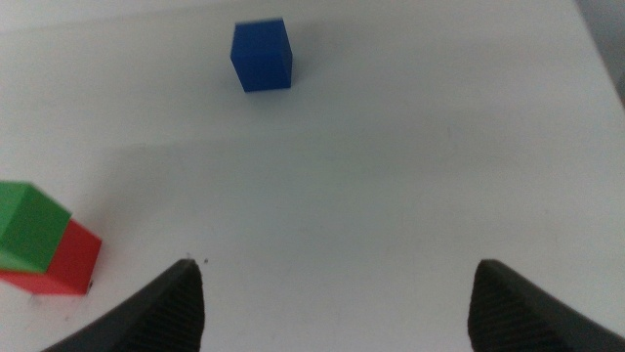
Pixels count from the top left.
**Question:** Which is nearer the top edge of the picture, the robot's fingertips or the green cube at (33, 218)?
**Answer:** The green cube at (33, 218) is nearer the top of the picture than the robot's fingertips.

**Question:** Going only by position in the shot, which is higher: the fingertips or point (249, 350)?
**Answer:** In the shot, the fingertips appear higher than point (249, 350).

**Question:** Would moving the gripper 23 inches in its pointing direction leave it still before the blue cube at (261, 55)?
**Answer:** Nope.

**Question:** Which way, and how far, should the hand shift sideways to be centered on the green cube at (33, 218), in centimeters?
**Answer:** Estimate: 21 centimeters to the left.

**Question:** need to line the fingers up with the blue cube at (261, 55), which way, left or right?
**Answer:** From what I can see, left.

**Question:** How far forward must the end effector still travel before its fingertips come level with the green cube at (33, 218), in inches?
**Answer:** Estimated 7 inches.

